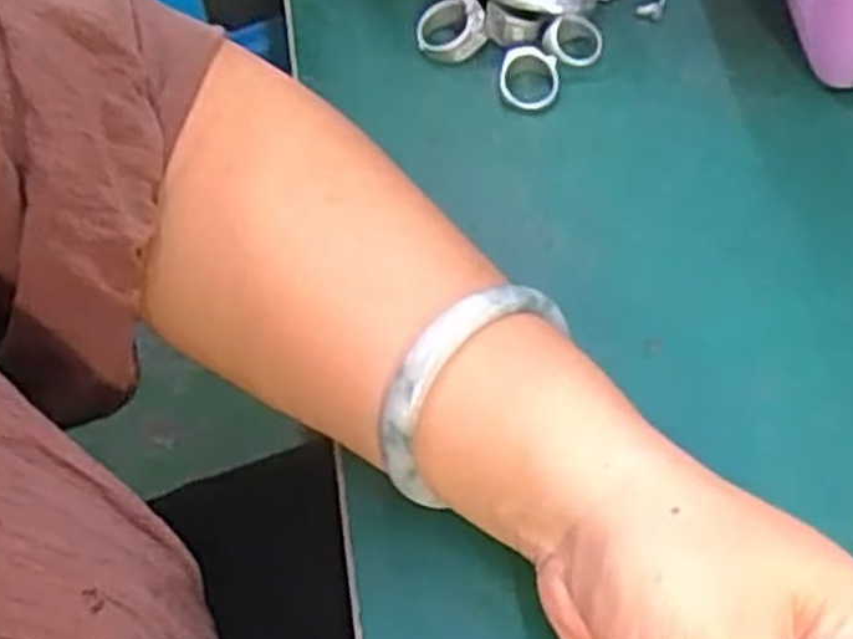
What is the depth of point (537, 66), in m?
0.380
